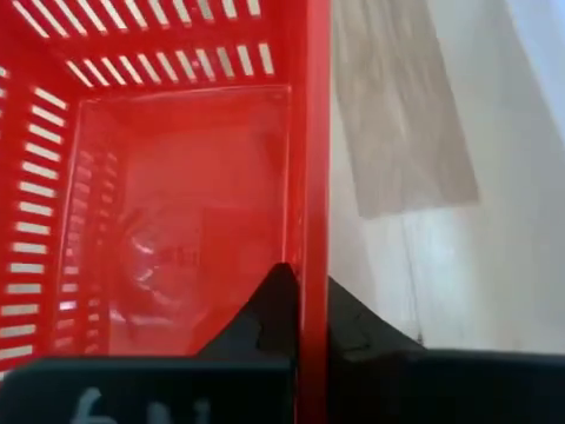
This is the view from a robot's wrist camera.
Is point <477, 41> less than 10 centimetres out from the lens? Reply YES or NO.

NO

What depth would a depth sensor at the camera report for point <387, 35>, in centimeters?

16.8

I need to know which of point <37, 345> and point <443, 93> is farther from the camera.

point <443, 93>

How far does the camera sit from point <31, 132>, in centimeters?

13.8

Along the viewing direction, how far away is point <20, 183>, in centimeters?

13.2

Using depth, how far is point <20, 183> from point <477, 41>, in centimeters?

18.8

